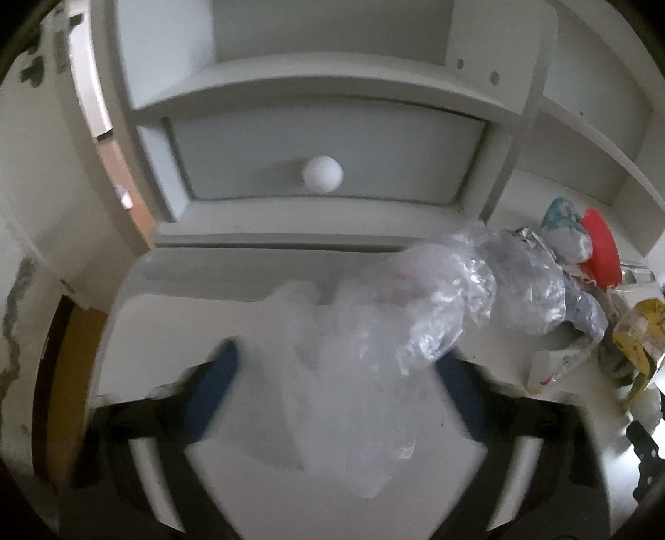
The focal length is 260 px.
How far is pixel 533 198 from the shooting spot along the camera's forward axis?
24.5 centimetres
